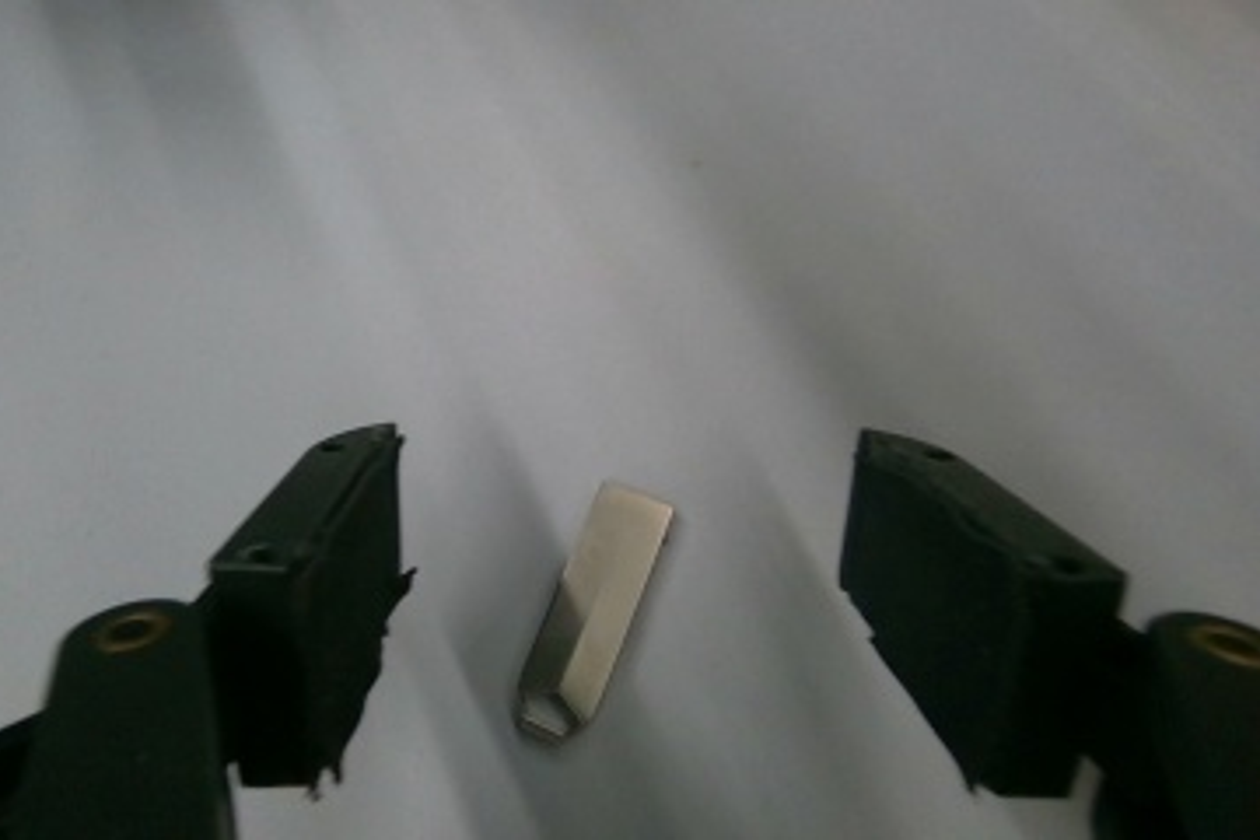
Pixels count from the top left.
Input: I'm about to grab the small flat silver metal clip. How wide is it?
Output: Approximately 1.1 cm.
Input: How long is the small flat silver metal clip in actual size?
Output: Approximately 3.9 cm.
